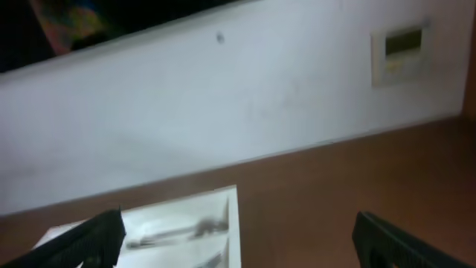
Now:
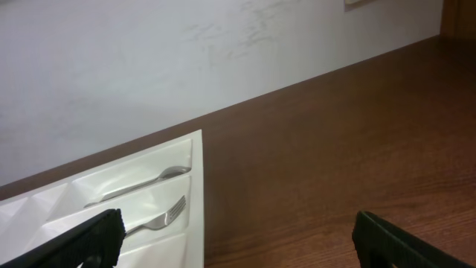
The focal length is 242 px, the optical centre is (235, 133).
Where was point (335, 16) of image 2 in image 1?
[361, 91]
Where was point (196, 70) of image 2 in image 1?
[232, 125]
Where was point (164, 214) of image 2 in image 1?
[202, 267]
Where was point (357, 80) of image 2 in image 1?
[377, 151]
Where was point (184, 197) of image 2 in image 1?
[219, 254]
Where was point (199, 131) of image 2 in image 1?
[234, 188]
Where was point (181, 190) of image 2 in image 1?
[217, 246]
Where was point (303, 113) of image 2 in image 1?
[326, 179]
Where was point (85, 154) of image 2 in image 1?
[122, 186]
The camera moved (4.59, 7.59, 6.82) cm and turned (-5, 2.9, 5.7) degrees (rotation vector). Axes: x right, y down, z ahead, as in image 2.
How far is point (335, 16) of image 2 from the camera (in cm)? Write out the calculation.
Same point in image 1: (361, 91)
Lens distortion: small
Without the rotation = (361, 91) rotated by (5, -2.9, -5.7) degrees = (343, 58)
Shift in y = 58 - 16 = 42 px
Pixels from centre = 58 - 133 = -75 px
Depth = (focal length × move down - pixels from centre × move ahead) / shift = (242 × 7.59 - (-75) × 6.82) / 42 = (1836.78 - (-511.5)) / 42 = 2348.28 / 42 = 55.9 cm
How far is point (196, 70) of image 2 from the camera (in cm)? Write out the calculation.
Same point in image 1: (232, 125)
Lens distortion: small
Without the rotation = (232, 125) rotated by (5, -2.9, -5.7) degrees = (218, 105)
Shift in y = 105 - 70 = 35 px
Pixels from centre = 105 - 133 = -28 px
Depth = (focal length × move down - pixels from centre × move ahead) / shift = (242 × 7.59 - (-28) × 6.82) / 35 = (1836.78 - (-190.96)) / 35 = 2027.74 / 35 = 57.9 cm
